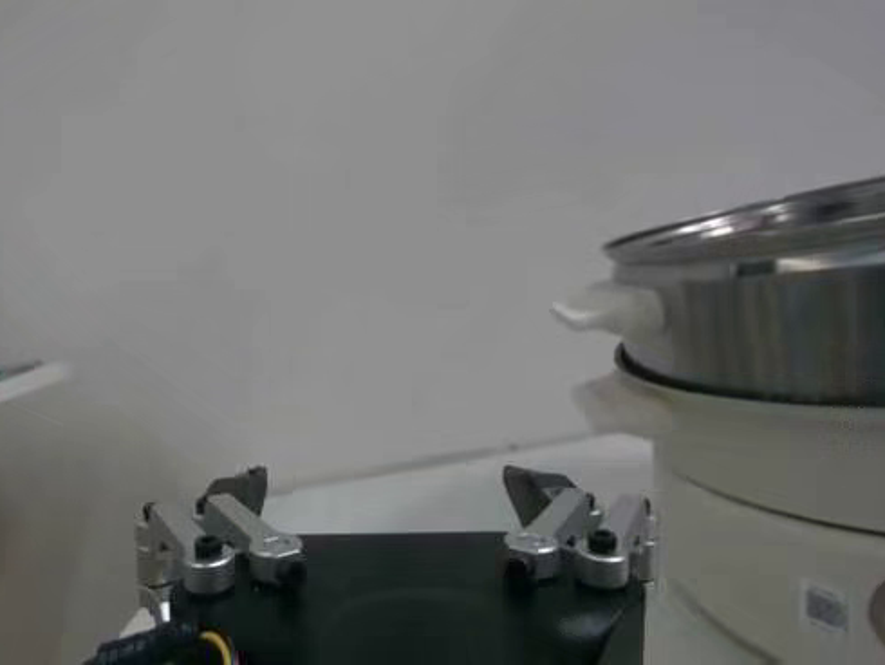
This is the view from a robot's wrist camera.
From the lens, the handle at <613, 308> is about 0.31 m away.
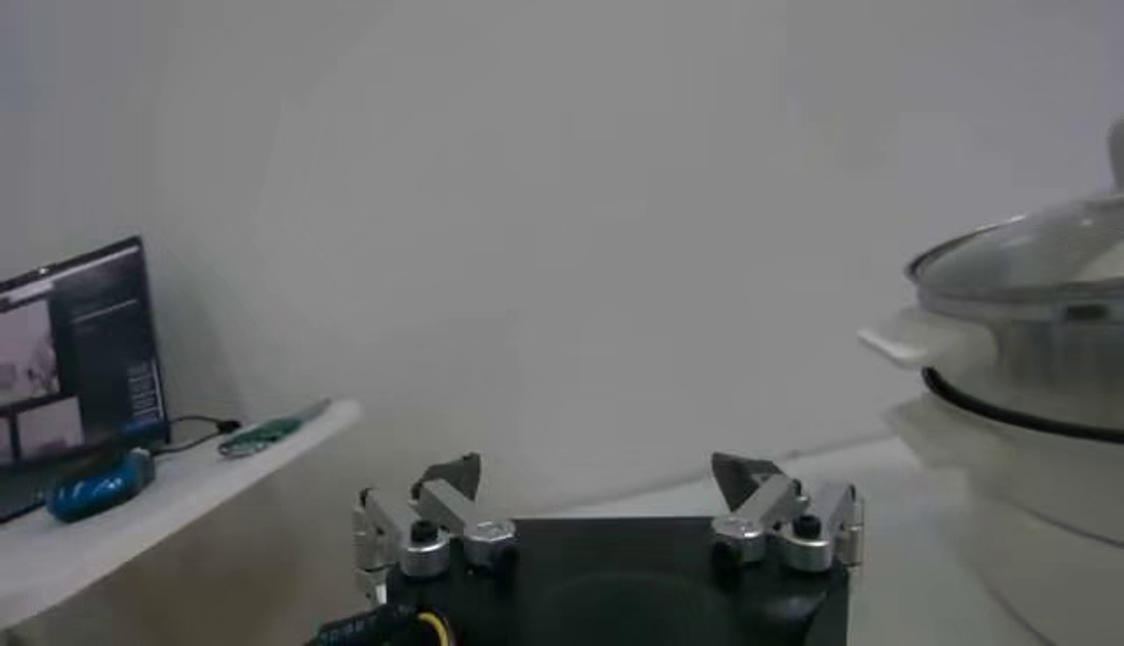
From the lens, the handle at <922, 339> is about 0.31 m away.
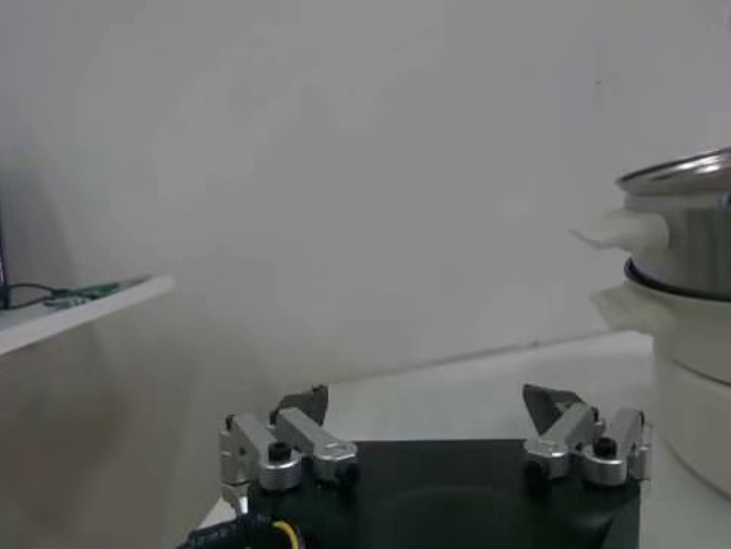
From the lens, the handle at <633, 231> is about 0.32 m away.
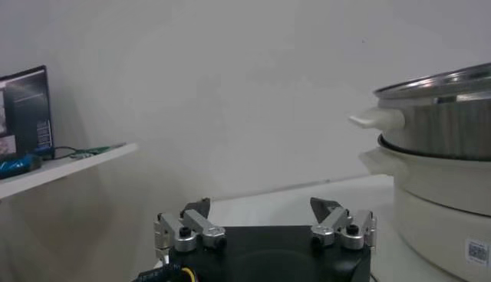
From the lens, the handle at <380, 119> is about 0.30 m away.
